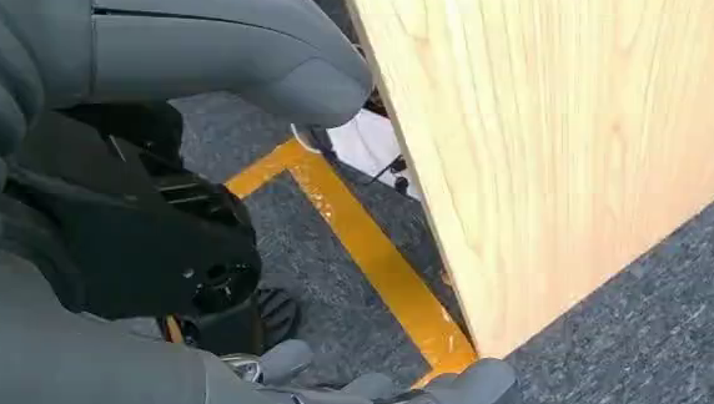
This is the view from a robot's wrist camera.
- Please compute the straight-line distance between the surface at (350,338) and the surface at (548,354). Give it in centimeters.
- 25.9 centimeters.
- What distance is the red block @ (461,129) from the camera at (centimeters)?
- Not in view.
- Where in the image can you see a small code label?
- No small code label visible.
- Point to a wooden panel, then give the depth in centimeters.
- (614,107), 43.2 centimeters
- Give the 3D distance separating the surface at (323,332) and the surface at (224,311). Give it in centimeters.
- 36.8 centimeters.
